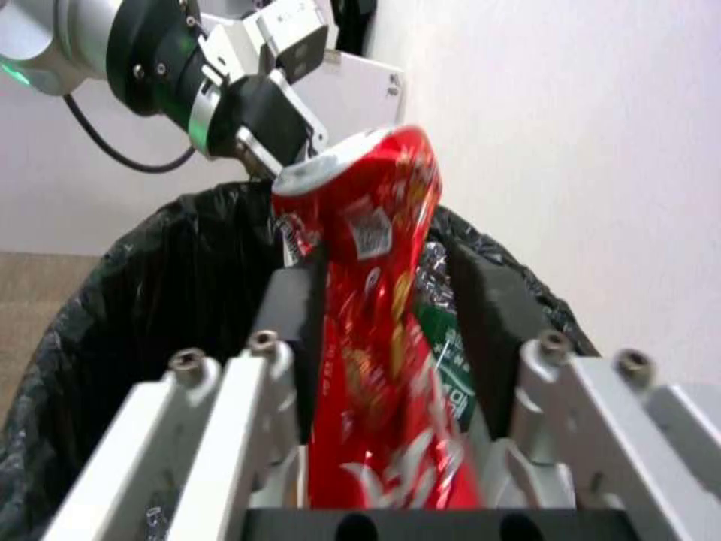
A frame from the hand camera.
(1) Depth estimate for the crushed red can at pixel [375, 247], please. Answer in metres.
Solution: About 0.126 metres from the camera.
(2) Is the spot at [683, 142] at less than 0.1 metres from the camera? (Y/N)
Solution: N.
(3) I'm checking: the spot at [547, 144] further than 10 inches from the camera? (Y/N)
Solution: Y.
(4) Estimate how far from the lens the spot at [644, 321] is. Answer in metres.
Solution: The camera is 0.356 metres from the spot at [644, 321].
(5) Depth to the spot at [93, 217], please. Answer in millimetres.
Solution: Approximately 740 millimetres.
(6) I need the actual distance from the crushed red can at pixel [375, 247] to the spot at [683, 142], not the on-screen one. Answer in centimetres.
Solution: Looks like 36.2 centimetres.
